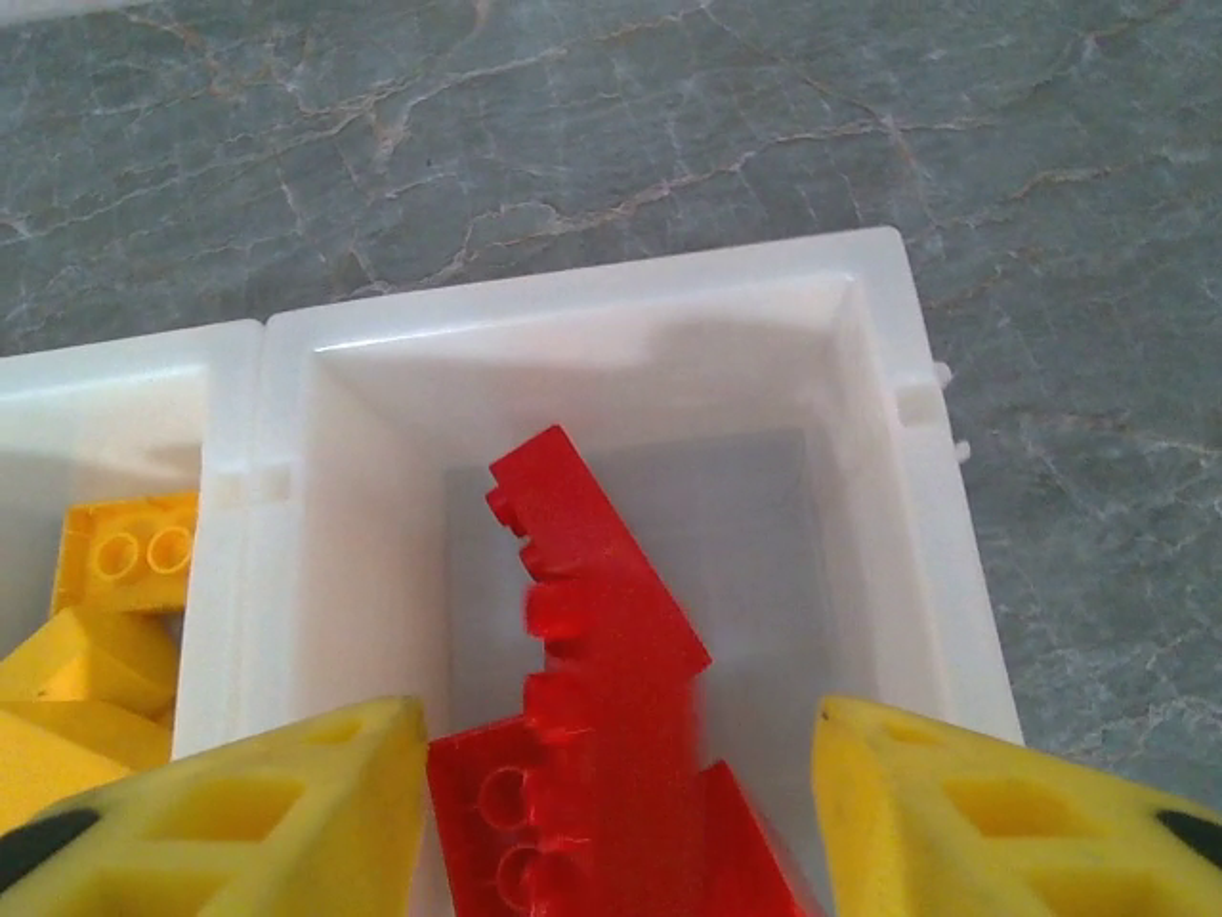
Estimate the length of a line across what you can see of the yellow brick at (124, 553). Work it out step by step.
Physical size ≈ 3.0 cm
Edge pixels: (124, 502), (125, 611)
Size in pixels = √((125 − 124)² + (611 − 502)²) = 109 px
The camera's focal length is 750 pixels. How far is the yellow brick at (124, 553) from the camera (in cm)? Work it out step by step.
Depth = focal length × physical size ÷ size in pixels = 750 × 3.0 ÷ 109 = 20.6 cm
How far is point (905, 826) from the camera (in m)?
0.066
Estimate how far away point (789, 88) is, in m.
0.243
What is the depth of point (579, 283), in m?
0.137
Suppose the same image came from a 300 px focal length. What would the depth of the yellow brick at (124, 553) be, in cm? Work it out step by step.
Depth = focal length × physical size ÷ size in pixels = 300 × 3.0 ÷ 109 = 8.3 cm
